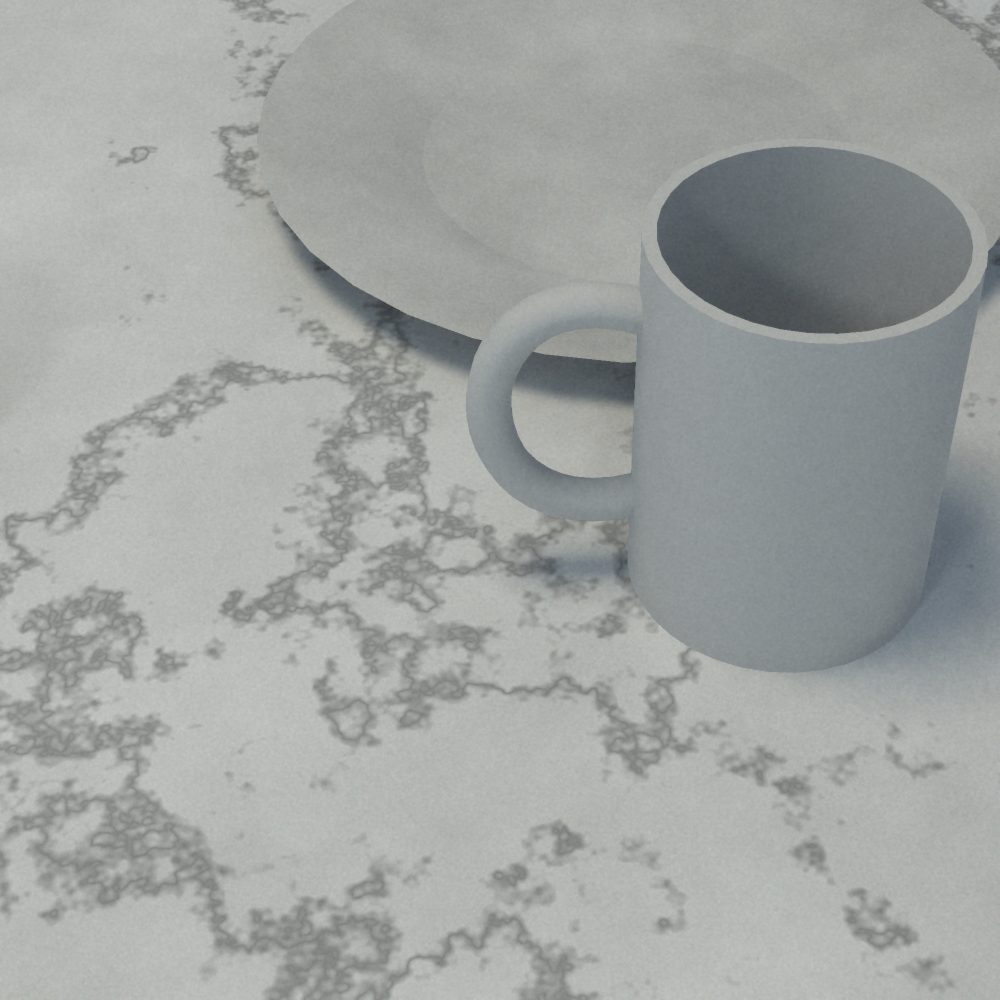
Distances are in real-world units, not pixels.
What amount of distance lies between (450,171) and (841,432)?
219mm

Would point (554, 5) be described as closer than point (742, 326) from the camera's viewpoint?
No

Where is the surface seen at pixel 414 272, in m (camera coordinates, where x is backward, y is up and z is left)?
(-0.519, 0.061, 0.023)

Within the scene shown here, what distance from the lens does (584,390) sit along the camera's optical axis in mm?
503

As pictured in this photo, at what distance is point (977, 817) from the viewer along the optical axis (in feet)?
1.322

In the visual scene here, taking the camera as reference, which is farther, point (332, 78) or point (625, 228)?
point (332, 78)

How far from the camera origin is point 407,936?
38.4cm

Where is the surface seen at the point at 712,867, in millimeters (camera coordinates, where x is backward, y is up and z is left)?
(-395, -75, -43)

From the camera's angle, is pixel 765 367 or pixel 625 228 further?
pixel 625 228

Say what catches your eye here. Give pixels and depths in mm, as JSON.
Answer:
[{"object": "mug", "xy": [762, 421], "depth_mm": 383}]

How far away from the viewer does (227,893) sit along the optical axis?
39.2 cm

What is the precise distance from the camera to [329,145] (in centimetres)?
56.4

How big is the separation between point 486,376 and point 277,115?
193mm

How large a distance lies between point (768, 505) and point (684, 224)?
0.064m

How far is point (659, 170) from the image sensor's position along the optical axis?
567 millimetres

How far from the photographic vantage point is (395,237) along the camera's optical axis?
53.3cm

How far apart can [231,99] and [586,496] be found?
0.234 m

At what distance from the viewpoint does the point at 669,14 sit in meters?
0.623
